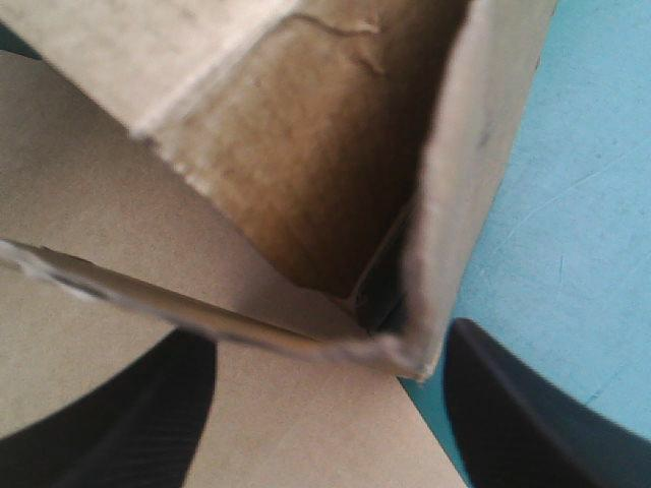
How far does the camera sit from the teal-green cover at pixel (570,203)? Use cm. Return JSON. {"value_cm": 23.1}
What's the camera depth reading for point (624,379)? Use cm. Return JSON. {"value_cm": 21.0}
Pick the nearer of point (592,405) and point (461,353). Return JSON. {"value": "point (461,353)"}
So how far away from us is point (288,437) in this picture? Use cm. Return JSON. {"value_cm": 23.3}
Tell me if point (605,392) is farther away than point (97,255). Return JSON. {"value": false}
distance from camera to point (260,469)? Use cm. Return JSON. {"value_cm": 23.2}
